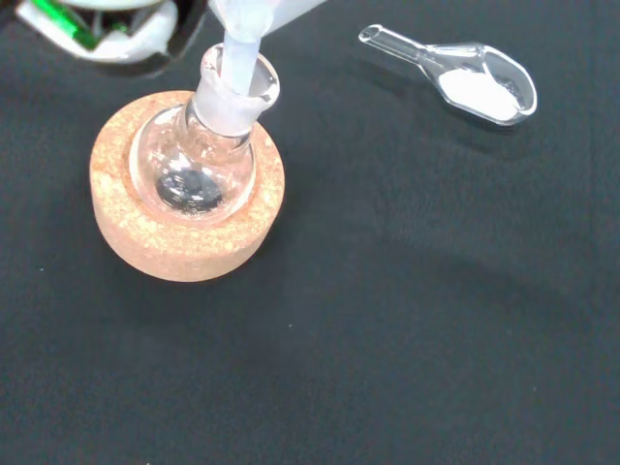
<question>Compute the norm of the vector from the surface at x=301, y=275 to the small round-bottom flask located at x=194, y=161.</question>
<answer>7.8 centimeters</answer>
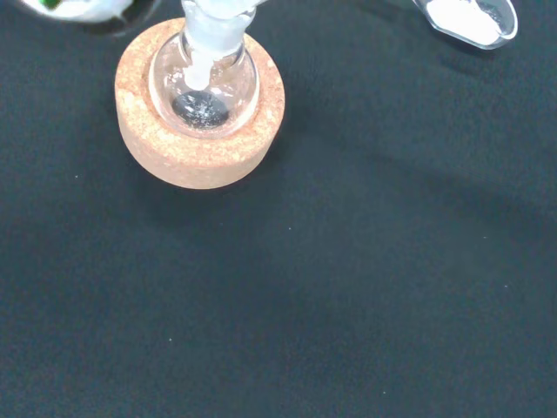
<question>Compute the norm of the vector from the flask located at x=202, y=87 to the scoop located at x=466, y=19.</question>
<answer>18.7 centimeters</answer>
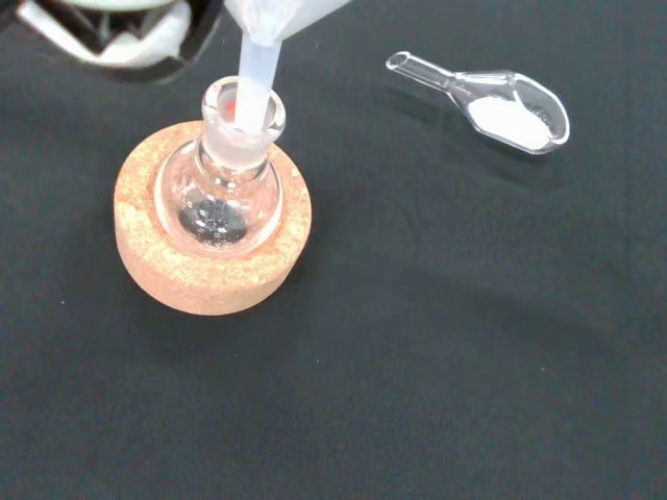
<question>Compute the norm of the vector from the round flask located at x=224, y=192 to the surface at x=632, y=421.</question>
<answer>22.1 centimeters</answer>
